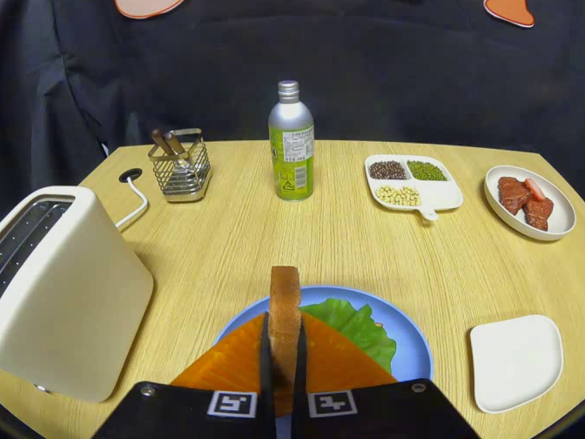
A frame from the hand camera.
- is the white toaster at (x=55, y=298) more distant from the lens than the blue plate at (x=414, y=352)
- No.
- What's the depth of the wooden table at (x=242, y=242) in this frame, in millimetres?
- About 382 millimetres from the camera.
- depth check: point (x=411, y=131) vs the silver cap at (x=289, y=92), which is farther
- Point (x=411, y=131).
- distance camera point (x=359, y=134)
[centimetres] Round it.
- Close to 66 centimetres.
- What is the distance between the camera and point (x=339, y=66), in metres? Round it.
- About 0.54 metres.
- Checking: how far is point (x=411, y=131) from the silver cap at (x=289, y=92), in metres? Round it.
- About 0.41 metres, straight-line.
